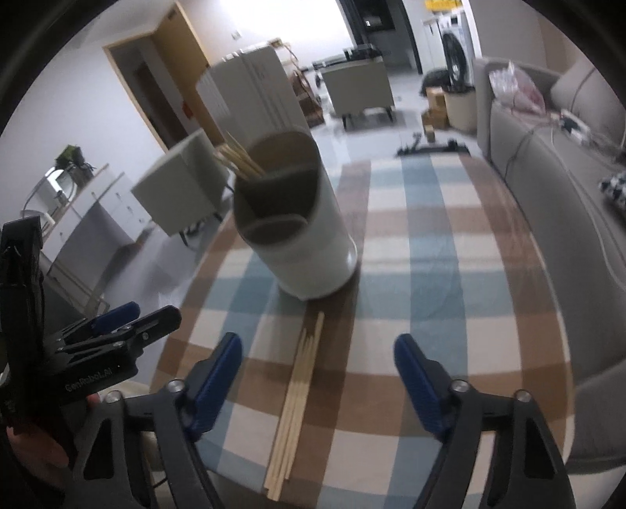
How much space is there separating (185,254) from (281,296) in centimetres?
110.8

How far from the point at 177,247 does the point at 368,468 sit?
1.479 metres

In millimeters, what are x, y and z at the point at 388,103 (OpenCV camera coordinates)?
(478, -1163, 1319)

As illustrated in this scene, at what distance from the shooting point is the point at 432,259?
0.934 feet

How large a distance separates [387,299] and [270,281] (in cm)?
17.3

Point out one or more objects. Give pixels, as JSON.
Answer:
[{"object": "grey sofa", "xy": [555, 188]}]

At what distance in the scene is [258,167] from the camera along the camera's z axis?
10.10 inches

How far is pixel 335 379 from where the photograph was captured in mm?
236

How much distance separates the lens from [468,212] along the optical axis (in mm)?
308

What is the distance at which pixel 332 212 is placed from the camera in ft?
0.797

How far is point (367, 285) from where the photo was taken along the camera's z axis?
0.294 m

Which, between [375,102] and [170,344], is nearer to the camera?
[170,344]

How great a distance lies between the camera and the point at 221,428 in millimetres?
232

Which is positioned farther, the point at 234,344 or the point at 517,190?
the point at 517,190

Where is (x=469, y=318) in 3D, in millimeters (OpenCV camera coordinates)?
(164, 50, 224)

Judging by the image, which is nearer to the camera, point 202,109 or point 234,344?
point 234,344

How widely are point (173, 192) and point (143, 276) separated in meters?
0.671

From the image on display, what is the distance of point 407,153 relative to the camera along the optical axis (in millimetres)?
983
